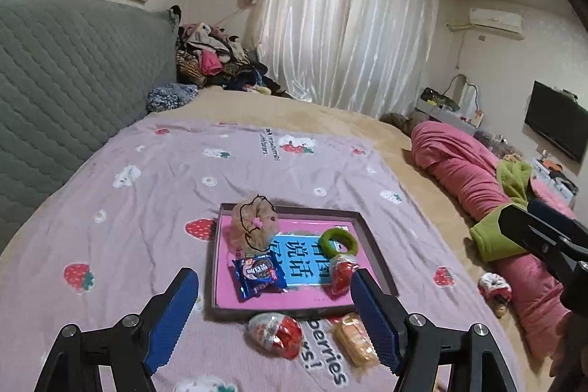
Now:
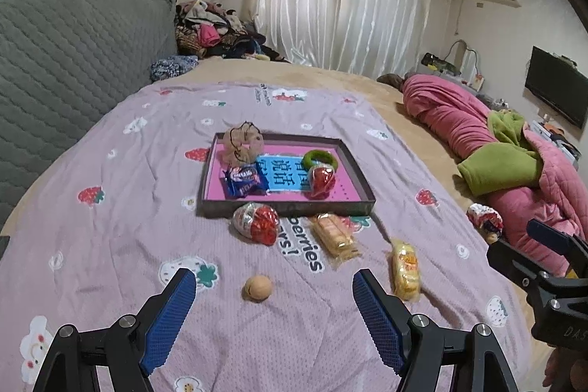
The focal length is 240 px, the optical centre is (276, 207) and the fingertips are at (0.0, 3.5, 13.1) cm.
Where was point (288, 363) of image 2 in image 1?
out of view
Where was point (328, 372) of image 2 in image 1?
out of view
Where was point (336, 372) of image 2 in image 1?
out of view
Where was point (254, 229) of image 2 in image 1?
[275, 347]
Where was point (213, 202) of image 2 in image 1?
[226, 309]
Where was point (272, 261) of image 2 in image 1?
[295, 378]
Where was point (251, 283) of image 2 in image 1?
out of view
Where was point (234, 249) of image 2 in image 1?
[252, 366]
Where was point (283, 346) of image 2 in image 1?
out of view
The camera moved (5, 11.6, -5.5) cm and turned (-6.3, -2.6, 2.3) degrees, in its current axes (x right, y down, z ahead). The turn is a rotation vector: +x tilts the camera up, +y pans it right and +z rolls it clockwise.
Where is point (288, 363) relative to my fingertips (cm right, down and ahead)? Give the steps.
Match in image 1: out of view, so can't triangulate
Estimated depth ~ 21.8 cm
Right of the camera ~ 1.2 cm
Down from the camera ~ 16.7 cm
Offset = (right, down, depth) - fingertips = (1.2, 16.7, 21.8) - (0.0, 3.5, 13.1) = (1.2, 13.2, 8.7) cm
Between the fingers? no
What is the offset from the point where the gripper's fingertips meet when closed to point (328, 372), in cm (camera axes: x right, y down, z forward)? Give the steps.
Match in image 1: out of view, so can't triangulate
Estimated depth ~ 21.0 cm
Right of the camera ~ 5.6 cm
Down from the camera ~ 17.7 cm
Offset = (right, down, depth) - fingertips = (5.6, 17.7, 21.0) - (0.0, 3.5, 13.1) = (5.6, 14.2, 7.9) cm
Between the fingers? no
